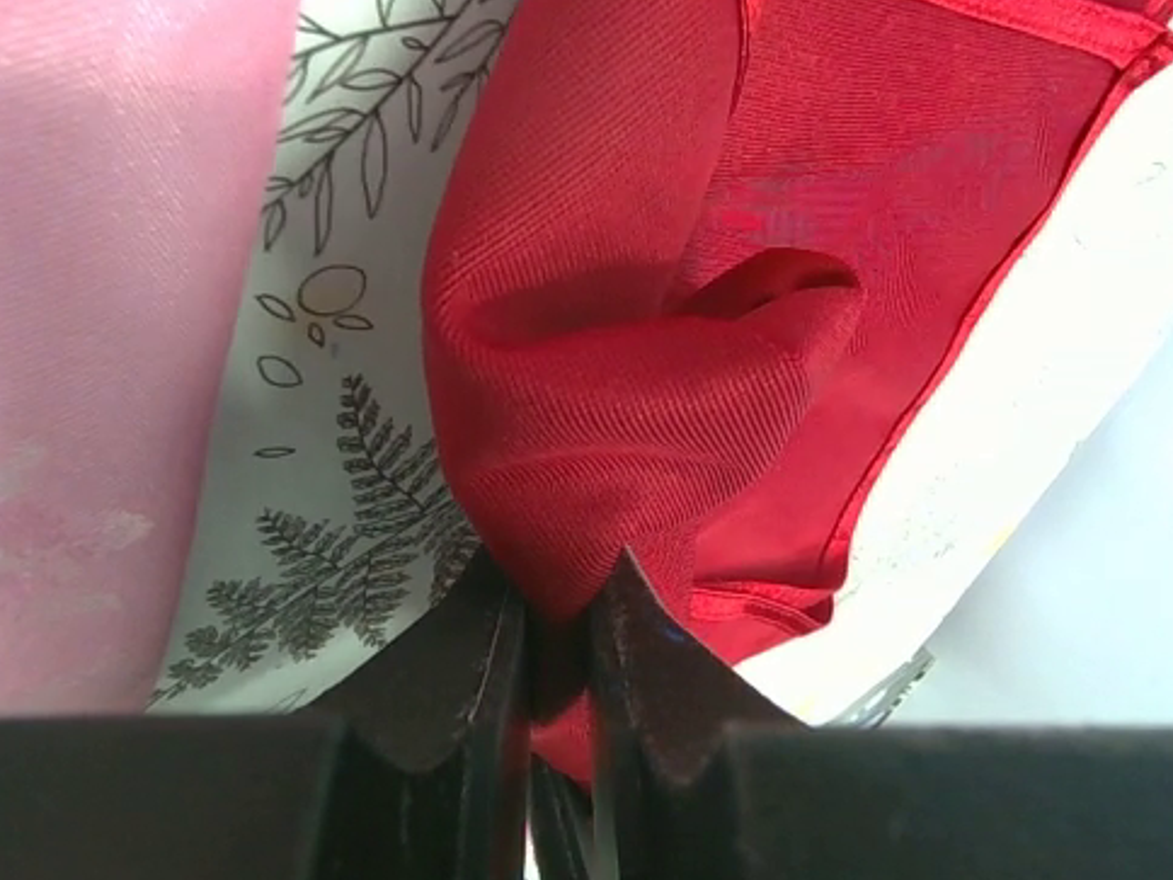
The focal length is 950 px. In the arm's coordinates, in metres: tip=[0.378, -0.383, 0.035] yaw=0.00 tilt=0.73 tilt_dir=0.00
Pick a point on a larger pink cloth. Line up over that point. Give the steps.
Larger pink cloth: pixel (49, 25)
Spot straight below the gripper: (544, 534)
Gap right in the picture ~ -0.038 m
Gap up in the picture ~ 0.096 m
Picture right, in the arm's axes = (cos(yaw), sin(yaw)) = (cos(0.00), sin(0.00)) = (1.000, 0.000)
Picture up, in the arm's axes = (-sin(yaw), cos(yaw)) = (0.000, 1.000)
Move = gap right * picture right + gap up * picture up = -0.038 * (1.000, 0.000) + 0.096 * (0.000, 1.000) = (-0.038, 0.096) m
New position = tip + move = (0.378, -0.383) + (-0.038, 0.096) = (0.340, -0.287) m
Length of the move = sqrt((-0.038)**2 + 0.096**2) = 0.103 m
Lined up before moving (within 0.02 m)? 0.103 >= 0.02, so no
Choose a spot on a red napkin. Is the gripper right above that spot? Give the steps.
Red napkin: pixel (805, 83)
Spot straight below the gripper: (544, 534)
Gap right in the picture ~ 0.055 m
Gap up in the picture ~ 0.055 m
Picture right, in the arm's axes = (cos(yaw), sin(yaw)) = (cos(0.00), sin(0.00)) = (1.000, 0.000)
Picture up, in the arm's axes = (-sin(yaw), cos(yaw)) = (0.000, 1.000)
Move = gap right * picture right + gap up * picture up = 0.055 * (1.000, 0.000) + 0.055 * (0.000, 1.000) = (0.055, 0.055) m
New position = tip + move = (0.378, -0.383) + (0.055, 0.055) = (0.433, -0.328) m
Length of the move = sqrt(0.055**2 + 0.055**2) = 0.078 m
Lined up (within 0.02 m)? 0.078 >= 0.02, so no
